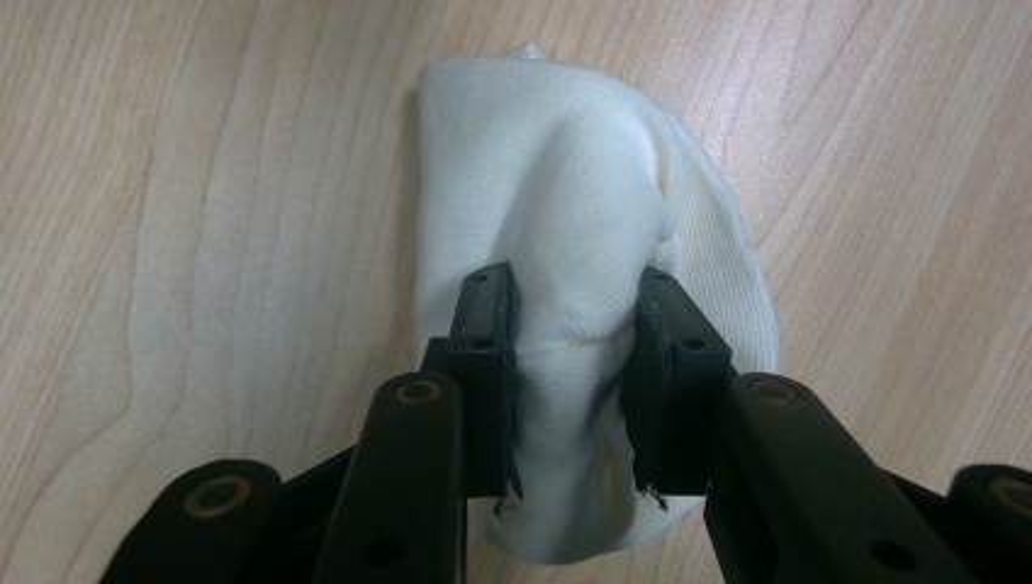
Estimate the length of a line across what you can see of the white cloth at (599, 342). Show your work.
Actual size ≈ 9.2 cm
Endpoints: (516, 54), (654, 531)
Size in the image = sqrt((654 - 516)^2 + (531 - 54)^2) = 497 px
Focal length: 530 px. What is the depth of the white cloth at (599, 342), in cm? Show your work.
Depth = focal length * actual size / size in the image = 530 * 9.2 / 497 = 9.8 cm
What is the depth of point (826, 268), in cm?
12.7
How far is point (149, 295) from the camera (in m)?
0.121
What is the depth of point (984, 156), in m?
0.127
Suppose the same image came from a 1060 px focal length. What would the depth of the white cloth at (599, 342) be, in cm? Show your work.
Depth = focal length * actual size / size in the image = 1060 * 9.2 / 497 = 19.6 cm
